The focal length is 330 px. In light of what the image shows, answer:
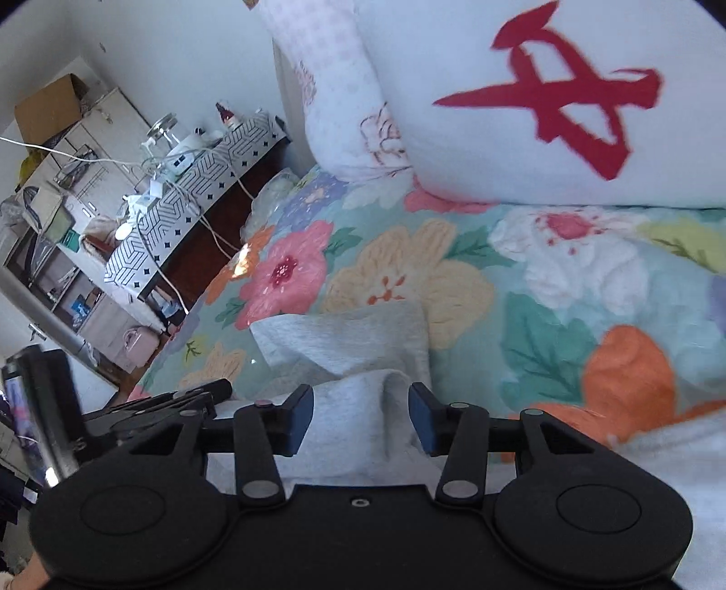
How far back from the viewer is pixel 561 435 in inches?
3.01

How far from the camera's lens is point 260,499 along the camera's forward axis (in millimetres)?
54

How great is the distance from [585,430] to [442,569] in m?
0.14

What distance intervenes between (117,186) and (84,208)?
11.84 inches

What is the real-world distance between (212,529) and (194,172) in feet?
3.40

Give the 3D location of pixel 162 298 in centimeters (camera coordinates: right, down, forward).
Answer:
(-106.9, -9.2, 161.6)

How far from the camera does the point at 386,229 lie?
12.72 inches

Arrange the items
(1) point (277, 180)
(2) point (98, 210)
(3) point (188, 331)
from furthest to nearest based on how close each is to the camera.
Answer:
(2) point (98, 210)
(1) point (277, 180)
(3) point (188, 331)

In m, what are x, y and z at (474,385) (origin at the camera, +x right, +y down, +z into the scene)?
(0.068, 0.041, 0.193)

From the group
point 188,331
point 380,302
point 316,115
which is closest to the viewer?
point 380,302

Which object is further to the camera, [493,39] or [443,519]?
[493,39]

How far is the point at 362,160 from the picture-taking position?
417 millimetres

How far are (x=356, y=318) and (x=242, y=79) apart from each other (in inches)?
38.28

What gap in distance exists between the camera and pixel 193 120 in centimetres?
129.4

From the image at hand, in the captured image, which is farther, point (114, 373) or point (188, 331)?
point (114, 373)

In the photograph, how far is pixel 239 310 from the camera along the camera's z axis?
0.42m

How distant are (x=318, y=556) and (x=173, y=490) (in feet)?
0.10

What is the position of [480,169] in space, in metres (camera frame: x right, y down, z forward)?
(0.097, -0.119, 0.246)

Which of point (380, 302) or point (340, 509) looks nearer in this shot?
point (340, 509)

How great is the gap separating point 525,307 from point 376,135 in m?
0.29

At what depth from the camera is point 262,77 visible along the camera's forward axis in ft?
2.50

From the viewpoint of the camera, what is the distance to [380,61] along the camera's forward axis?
25.1cm

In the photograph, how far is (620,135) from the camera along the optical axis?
0.15 m
